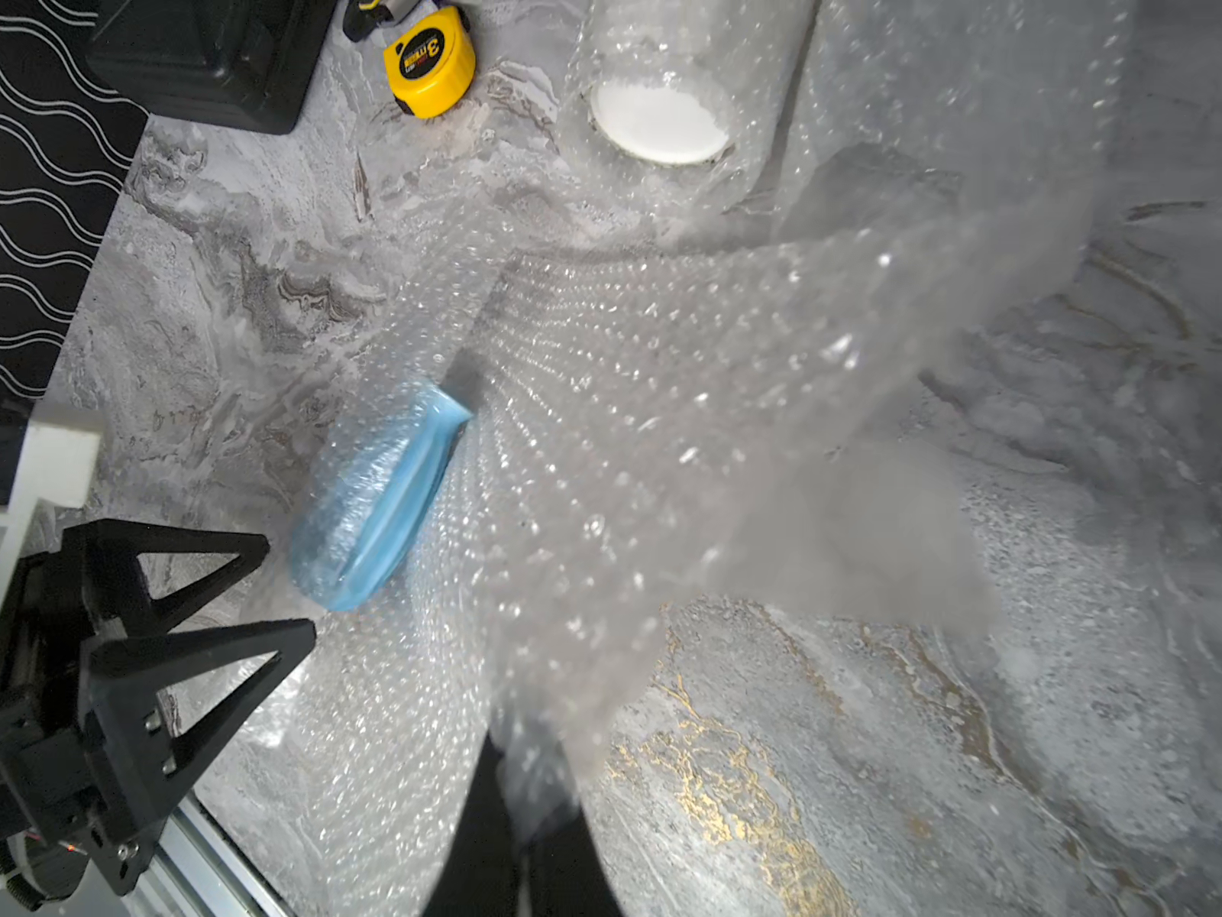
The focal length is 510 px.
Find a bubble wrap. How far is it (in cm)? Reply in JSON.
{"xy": [720, 52], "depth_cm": 20.4}
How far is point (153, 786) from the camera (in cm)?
19.2
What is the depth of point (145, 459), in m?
0.422
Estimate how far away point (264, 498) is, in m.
0.364
